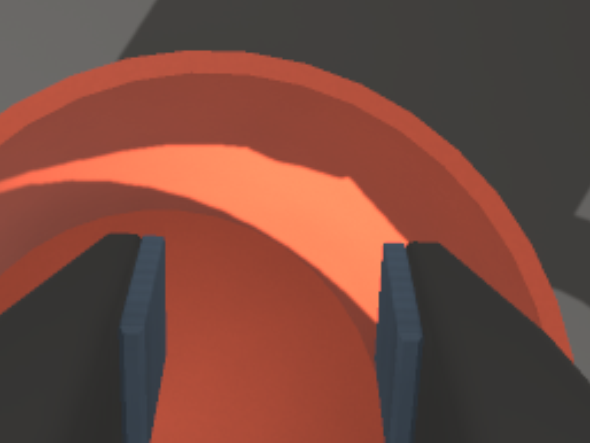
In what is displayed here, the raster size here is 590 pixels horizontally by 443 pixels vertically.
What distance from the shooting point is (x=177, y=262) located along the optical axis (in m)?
0.203

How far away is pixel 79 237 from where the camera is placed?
20.0 centimetres

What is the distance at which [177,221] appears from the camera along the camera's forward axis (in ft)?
0.672

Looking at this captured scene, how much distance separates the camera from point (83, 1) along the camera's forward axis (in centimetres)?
21.5

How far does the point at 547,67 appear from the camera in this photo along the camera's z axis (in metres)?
0.234

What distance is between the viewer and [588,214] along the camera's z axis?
0.228 meters

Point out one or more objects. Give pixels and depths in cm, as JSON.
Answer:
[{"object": "mug", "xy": [244, 290], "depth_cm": 20.5}]

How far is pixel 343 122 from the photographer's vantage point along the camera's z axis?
0.477 ft
